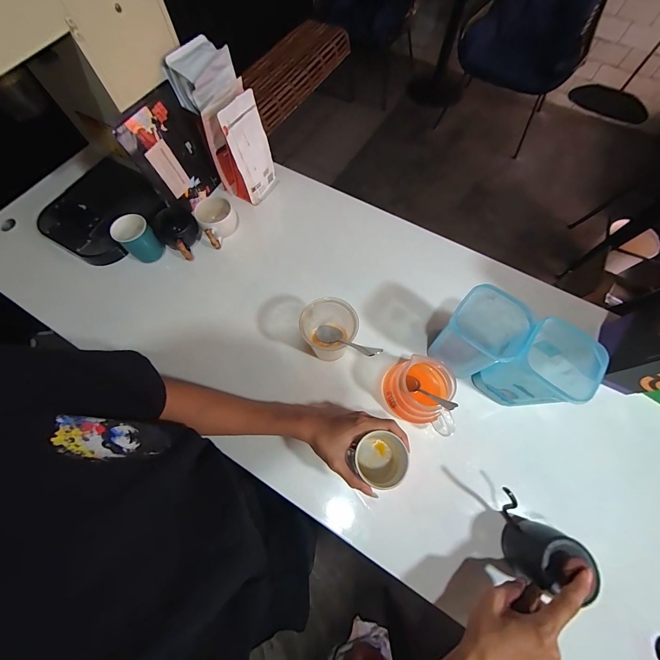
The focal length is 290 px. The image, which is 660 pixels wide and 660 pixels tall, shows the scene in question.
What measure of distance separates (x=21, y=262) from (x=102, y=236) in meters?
0.217

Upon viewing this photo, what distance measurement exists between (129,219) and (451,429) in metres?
0.667

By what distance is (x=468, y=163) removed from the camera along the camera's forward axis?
6.149ft

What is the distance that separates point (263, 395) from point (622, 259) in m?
1.708

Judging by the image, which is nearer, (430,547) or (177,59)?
(430,547)

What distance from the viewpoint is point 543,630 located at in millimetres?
303

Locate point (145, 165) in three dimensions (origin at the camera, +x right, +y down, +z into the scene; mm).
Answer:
(-339, -301, 537)

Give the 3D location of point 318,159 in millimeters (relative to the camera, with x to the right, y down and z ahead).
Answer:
(-68, -1009, 1730)

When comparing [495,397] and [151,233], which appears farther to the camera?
[151,233]

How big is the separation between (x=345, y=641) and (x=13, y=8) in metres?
1.627

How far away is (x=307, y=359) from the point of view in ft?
1.719

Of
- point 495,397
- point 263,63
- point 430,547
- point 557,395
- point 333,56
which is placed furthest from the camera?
point 333,56

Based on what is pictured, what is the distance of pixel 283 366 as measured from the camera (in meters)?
0.521

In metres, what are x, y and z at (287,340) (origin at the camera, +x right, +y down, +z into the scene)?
(-0.080, 0.019, 0.555)

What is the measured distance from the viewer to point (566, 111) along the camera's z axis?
1.878 m

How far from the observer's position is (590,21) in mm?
1482

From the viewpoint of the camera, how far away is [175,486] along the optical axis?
1.572 ft

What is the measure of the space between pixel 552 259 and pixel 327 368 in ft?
5.581

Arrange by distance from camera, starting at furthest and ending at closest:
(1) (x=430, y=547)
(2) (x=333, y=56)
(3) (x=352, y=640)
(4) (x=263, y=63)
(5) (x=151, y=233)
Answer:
(2) (x=333, y=56)
(4) (x=263, y=63)
(3) (x=352, y=640)
(5) (x=151, y=233)
(1) (x=430, y=547)

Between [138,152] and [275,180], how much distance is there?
26.6 centimetres

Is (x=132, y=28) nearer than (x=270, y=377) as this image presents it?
No

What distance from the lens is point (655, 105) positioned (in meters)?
1.671

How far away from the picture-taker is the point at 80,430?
24.7 centimetres
